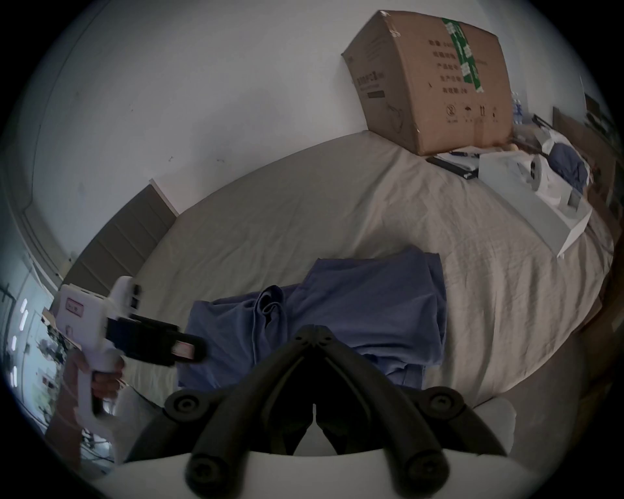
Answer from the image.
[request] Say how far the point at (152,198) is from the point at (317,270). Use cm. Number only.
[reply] 139
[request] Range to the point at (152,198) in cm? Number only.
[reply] 97
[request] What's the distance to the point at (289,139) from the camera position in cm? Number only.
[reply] 96
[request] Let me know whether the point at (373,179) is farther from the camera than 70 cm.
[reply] Nope
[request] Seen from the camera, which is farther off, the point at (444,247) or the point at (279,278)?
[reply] point at (279,278)
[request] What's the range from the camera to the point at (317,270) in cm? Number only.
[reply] 28
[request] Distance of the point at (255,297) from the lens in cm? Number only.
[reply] 29
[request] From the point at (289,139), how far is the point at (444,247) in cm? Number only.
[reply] 102
